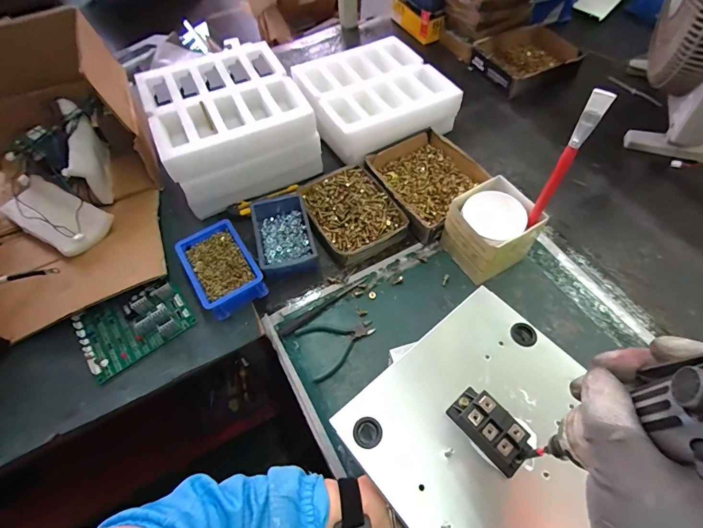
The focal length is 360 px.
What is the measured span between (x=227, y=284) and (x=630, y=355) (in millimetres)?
520

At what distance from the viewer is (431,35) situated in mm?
986

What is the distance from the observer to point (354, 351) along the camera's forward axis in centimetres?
55.2

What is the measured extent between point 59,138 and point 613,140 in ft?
3.615

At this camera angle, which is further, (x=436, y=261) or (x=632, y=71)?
(x=632, y=71)

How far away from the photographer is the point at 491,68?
0.862 meters

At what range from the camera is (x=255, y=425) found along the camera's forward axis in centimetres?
95.2

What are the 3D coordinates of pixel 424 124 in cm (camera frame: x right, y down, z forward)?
(14.5, -27.7, 71.7)

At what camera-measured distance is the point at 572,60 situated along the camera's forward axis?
2.745 feet

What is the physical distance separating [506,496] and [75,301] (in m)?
0.686

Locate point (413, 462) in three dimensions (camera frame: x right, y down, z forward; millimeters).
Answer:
(61, 194, 355)

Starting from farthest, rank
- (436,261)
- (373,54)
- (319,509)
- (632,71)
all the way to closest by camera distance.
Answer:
(632,71) > (373,54) > (436,261) > (319,509)

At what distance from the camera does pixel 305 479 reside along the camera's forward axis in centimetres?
36.6

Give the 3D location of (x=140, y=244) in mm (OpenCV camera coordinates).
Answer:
(-374, -35, 642)

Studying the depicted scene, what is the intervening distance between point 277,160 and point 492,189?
373 mm

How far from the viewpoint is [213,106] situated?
25.48 inches

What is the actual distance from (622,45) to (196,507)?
140.4 cm

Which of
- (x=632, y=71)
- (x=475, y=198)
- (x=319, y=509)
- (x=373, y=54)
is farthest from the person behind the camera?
(x=632, y=71)

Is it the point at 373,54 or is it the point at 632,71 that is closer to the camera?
the point at 373,54

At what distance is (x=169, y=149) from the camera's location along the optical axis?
1.906 feet

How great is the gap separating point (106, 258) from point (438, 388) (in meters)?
0.586

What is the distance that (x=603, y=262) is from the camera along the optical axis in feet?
2.002
